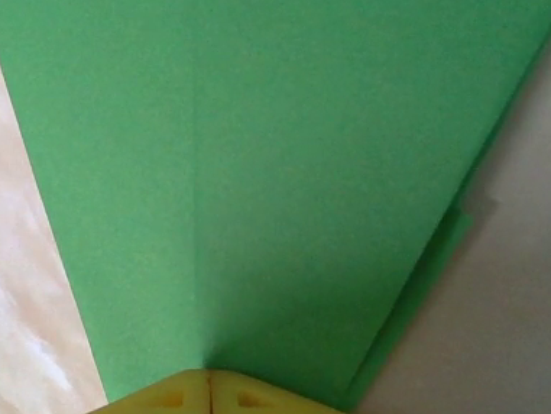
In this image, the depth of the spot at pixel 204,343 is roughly 9 centimeters.
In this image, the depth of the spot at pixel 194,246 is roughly 9 centimeters.
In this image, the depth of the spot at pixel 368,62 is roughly 7 centimeters.
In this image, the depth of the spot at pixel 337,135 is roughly 7 centimeters.
